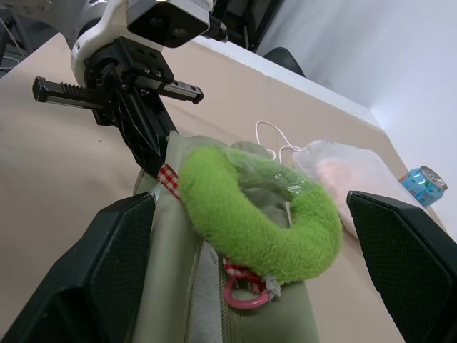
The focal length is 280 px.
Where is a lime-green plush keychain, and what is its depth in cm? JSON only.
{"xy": [295, 253], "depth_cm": 9.9}
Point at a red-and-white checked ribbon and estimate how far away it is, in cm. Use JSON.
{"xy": [167, 176], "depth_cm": 12.0}
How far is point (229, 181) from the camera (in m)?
0.103
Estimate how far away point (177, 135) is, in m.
0.148
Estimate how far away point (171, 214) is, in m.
0.105
